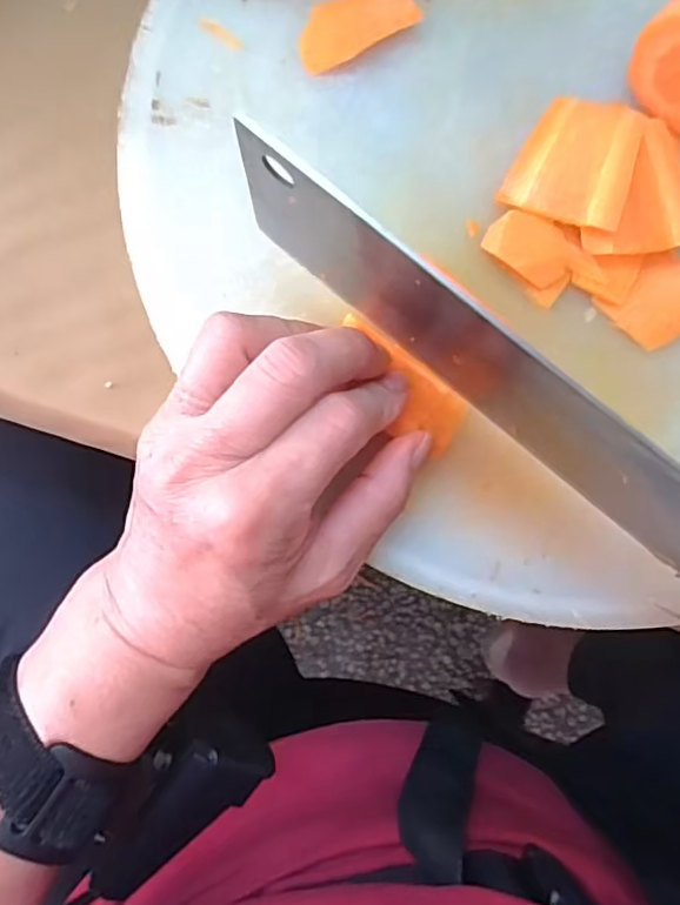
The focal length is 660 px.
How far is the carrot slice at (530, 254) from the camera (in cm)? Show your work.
Opposite edges: (495, 221), (568, 276)
Actual span: about 3.4 cm
Apparent span = sqrt((568 - 495)^2 + (276 - 221)^2) = 91 px
Distance from the camera = focal length * actual span / apparent span = 660 * 3.4 / 91 = 24.7 cm
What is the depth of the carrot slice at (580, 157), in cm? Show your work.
Opposite edges: (594, 101), (556, 222)
Actual span: about 4.7 cm
Apparent span = sqrt((594 - 556)^2 + (222 - 101)^2) = 127 px
Distance from the camera = focal length * actual span / apparent span = 660 * 4.7 / 127 = 24.4 cm
